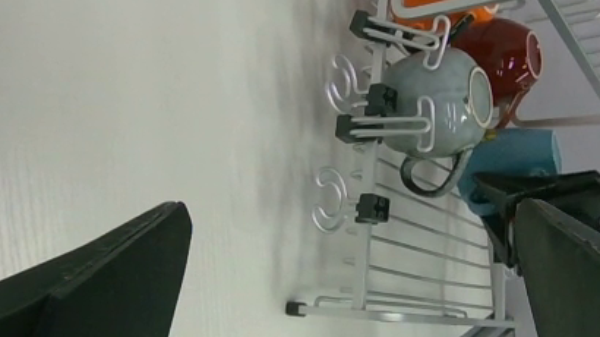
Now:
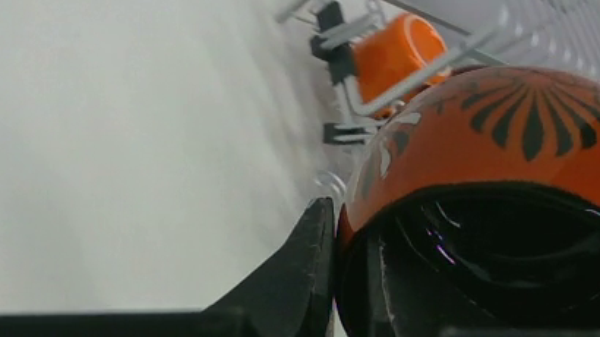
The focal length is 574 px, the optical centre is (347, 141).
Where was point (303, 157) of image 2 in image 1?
[318, 37]
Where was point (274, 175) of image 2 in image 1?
[286, 42]
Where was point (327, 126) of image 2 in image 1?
[358, 14]
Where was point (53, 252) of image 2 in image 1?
[42, 17]
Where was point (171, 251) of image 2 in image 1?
[163, 71]
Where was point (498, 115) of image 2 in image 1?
moved
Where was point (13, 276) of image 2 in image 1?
out of view
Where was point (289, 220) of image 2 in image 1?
[284, 93]
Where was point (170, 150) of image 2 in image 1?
out of view
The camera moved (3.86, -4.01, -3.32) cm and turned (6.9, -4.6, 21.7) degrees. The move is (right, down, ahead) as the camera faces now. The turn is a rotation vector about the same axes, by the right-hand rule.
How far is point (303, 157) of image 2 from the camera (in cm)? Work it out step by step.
In image 1: (318, 37)
Lens distortion: small
Corrected for the turn = (318, 37) rotated by (-6.9, 4.6, -21.7) degrees = (340, 115)
Shift in y = 115 - 157 = -42 px
Pixels from centre = 115 - 141 = -26 px
Depth = (focal length · move down - pixels from centre · move ahead) / shift = (574 · (-4.01) - (-26) · (-3.32)) / (-42) = (-2301.74 - 86.32) / (-42) = -2388.06 / (-42) = 56.9 cm
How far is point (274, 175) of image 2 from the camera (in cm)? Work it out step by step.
In image 1: (286, 42)
Lens distortion: small
Corrected for the turn = (286, 42) rotated by (-6.9, 4.6, -21.7) degrees = (313, 131)
Shift in y = 131 - 175 = -44 px
Pixels from centre = 131 - 141 = -10 px
Depth = (focal length · move down - pixels from centre · move ahead) / shift = (574 · (-4.01) - (-10) · (-3.32)) / (-44) = (-2301.74 - 33.2) / (-44) = -2334.94 / (-44) = 53.1 cm
